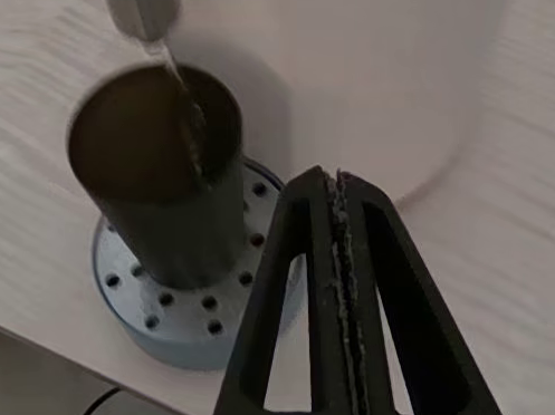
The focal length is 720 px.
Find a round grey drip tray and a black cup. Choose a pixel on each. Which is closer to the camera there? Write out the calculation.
Round grey drip tray: at (179, 322), depth ~ 39.2 cm
Black cup: at (154, 133), depth ~ 32.6 cm
Comparison: 32.6 < 39.2
Answer: black cup
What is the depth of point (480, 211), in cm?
46.5
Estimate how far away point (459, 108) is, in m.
0.394
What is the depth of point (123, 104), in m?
0.325
